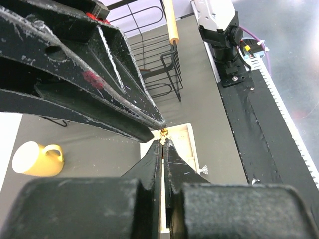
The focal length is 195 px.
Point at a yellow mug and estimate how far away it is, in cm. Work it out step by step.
Position in the image: (37, 158)
Edge pixels: (36, 175), (40, 144)
Apparent size = √((40 − 36)² + (175 − 144)²) = 31 px
Actual size ≈ 8.2 cm
Distance = focal length × actual size / apparent size = 195 × 8.2 / 31 = 51.6 cm
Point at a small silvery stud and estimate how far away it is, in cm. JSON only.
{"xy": [204, 171], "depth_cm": 43.2}
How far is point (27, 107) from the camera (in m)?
0.111
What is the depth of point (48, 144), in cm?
62.3
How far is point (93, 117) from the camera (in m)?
0.123
